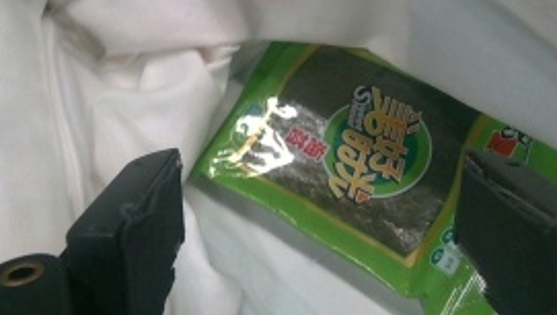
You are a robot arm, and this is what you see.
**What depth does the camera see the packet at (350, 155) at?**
20.7 cm

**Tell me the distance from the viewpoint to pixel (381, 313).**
19.1 cm

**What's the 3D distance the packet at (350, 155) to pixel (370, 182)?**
1.6 cm

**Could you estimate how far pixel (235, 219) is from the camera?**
22.0 cm

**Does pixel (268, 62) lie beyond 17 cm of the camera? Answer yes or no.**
Yes

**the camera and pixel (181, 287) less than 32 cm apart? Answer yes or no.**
Yes

